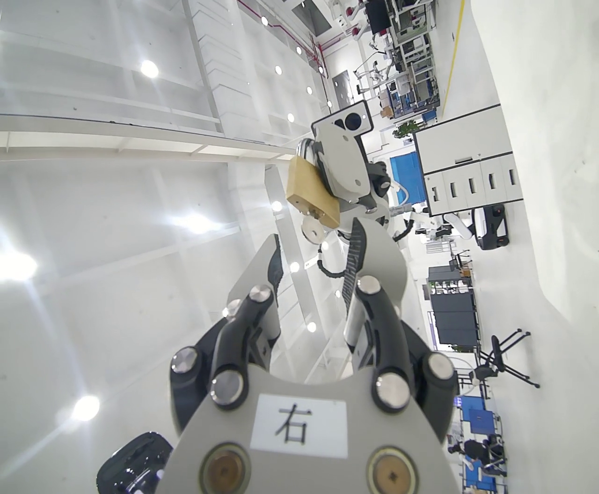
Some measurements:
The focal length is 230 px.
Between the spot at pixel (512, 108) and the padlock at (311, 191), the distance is 0.46 meters.
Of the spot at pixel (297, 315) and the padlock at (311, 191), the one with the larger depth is the spot at pixel (297, 315).
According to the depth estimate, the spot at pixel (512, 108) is 0.36 meters from the camera.
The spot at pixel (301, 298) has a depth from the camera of 4.88 meters.
